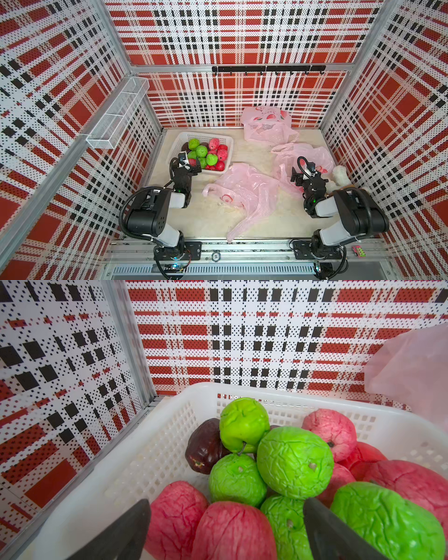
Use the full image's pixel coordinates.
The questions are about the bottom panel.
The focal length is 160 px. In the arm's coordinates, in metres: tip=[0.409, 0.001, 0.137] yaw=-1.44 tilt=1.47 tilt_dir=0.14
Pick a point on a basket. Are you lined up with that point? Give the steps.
Basket: pixel (170, 435)
Going straight down, the gripper lands at: (226, 536)
Gap right in the picture ~ -0.080 m
Gap up in the picture ~ 0.122 m
Picture right, in the arm's axes = (cos(yaw), sin(yaw)) = (cos(-1.44), sin(-1.44)) = (0.130, -0.991)
Picture up, in the arm's axes = (-sin(yaw), cos(yaw)) = (0.991, 0.130)
Move = gap right * picture right + gap up * picture up = -0.080 * (0.130, -0.991) + 0.122 * (0.991, 0.130) = (0.111, 0.095) m
Target = tip + move = (0.409, 0.001) + (0.111, 0.095) = (0.520, 0.096) m
Distance to move = sqrt(0.111**2 + 0.095**2) = 0.146 m
Lined up (within 0.02 m)? 0.146 >= 0.02, so no
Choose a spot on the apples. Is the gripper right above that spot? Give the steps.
Apples: pixel (295, 462)
Going straight down, the gripper lands at: (226, 536)
Gap right in the picture ~ 0.061 m
Gap up in the picture ~ 0.044 m
Picture right, in the arm's axes = (cos(yaw), sin(yaw)) = (cos(-1.44), sin(-1.44)) = (0.130, -0.991)
Picture up, in the arm's axes = (-sin(yaw), cos(yaw)) = (0.991, 0.130)
Move = gap right * picture right + gap up * picture up = 0.061 * (0.130, -0.991) + 0.044 * (0.991, 0.130) = (0.052, -0.055) m
Target = tip + move = (0.409, 0.001) + (0.052, -0.055) = (0.461, -0.054) m
Distance to move = sqrt(0.052**2 + (-0.055)**2) = 0.076 m
Lined up (within 0.02 m)? 0.076 >= 0.02, so no
